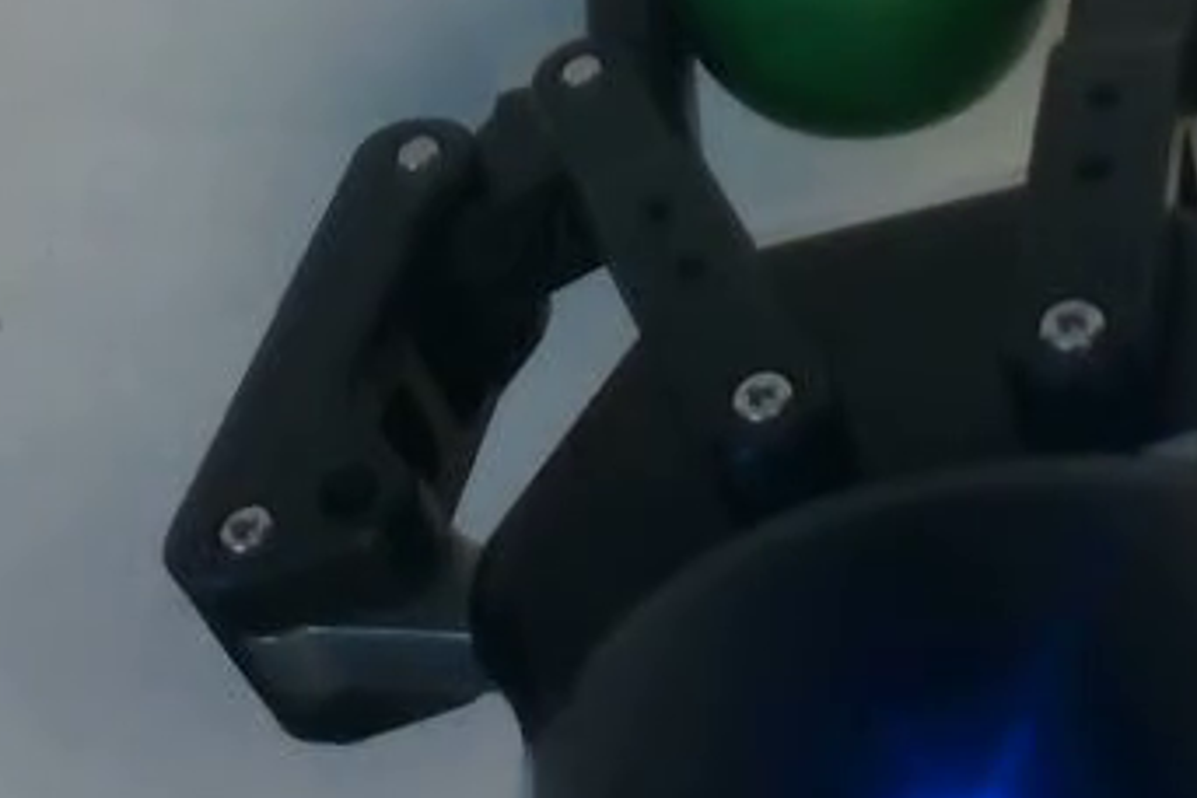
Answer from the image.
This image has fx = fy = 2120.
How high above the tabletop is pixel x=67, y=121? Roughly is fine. Its height is 0 mm.
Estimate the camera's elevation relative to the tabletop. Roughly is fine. It's 235 mm up.
